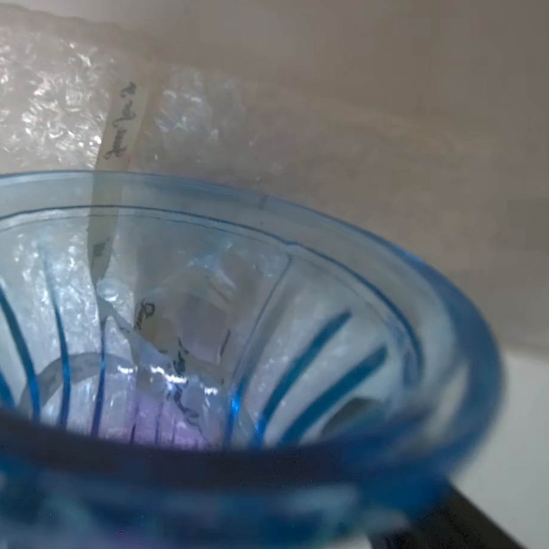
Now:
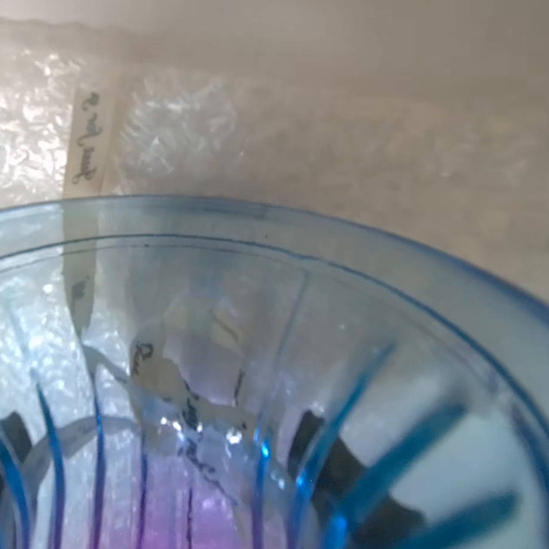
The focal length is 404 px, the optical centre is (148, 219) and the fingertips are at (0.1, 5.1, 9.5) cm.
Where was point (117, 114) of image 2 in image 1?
[150, 103]
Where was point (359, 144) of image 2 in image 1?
[344, 147]
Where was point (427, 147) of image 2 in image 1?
[397, 154]
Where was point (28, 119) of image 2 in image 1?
[67, 101]
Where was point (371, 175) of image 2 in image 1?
[355, 172]
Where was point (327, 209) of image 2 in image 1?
[315, 204]
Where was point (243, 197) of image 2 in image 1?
[246, 186]
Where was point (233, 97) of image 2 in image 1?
[245, 97]
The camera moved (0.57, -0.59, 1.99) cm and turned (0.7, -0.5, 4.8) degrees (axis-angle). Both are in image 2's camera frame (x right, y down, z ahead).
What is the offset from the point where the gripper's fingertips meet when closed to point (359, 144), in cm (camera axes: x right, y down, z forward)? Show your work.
Match in image 1: (344, 147)
Lens distortion: small
Without the rotation = (344, 147) rotated by (-0.7, 0.5, -4.8) degrees = (341, 135)
Shift in x = 341 − 359 = -18 px
Pixels from centre = 341 − 148 = 193 px
Depth = (focal length × move right − pixels from centre × move ahead) ÷ shift = (404 × 0.57 − 193 × 1.99) ÷ (-18) = (230.28 − 384.07) ÷ (-18) = -153.79 ÷ (-18) = 8.5 cm
Right of the camera = (x − centre x) × depth ÷ focal length = (359 − 148) × 8.5 ÷ 404 = 4.4 cm
Down from the camera = (y − centre y) × depth ÷ focal length = (144 − 219) × 8.5 ÷ 404 = -1.6 cm
From the fingertips = (right, down, depth) − fingertips = (4.4, -1.6, 8.5) − (0.1, 5.1, 9.5) = (4.3, -6.7, -1.0) cm
Would closing now pinch that exact spot? no
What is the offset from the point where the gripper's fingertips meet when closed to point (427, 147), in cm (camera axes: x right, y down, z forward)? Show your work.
Match in image 1: (397, 154)
Lens distortion: small
Without the rotation = (397, 154) rotated by (-0.7, 0.5, -4.8) degrees = (395, 138)
Shift in x = 395 − 427 = -32 px
Pixels from centre = 395 − 148 = 247 px
Depth = (focal length × move right − pixels from centre × move ahead) ÷ shift = (404 × 0.57 − 247 × 1.99) ÷ (-32) = (230.28 − 491.53) ÷ (-32) = -261.25 ÷ (-32) = 8.2 cm
Right of the camera ≈ 5.7 cm
Down from the camera ≈ -1.3 cm
From the fingertips = (right, down, depth) − fingertips = (5.7, -1.3, 8.2) − (0.1, 5.1, 9.5) = (5.6, -6.4, -1.3) cm
Would closing now pinch that exact spot? no
